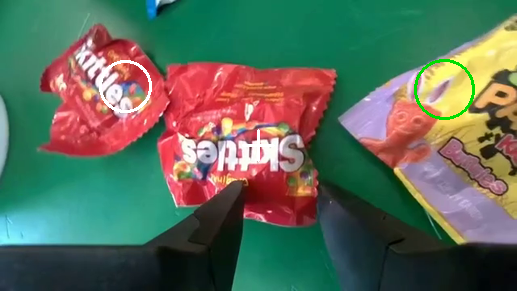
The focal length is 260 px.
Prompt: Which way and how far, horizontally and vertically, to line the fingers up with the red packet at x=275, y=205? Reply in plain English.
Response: For a straight-on approach to the red packet at x=275, y=205, shift the end effector 0.4 cm to the left and 0.4 cm down.

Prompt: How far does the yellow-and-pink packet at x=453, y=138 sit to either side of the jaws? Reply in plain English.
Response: The left/right displacement of the yellow-and-pink packet at x=453, y=138 relative to the tool tip is 5.7 cm to the right.

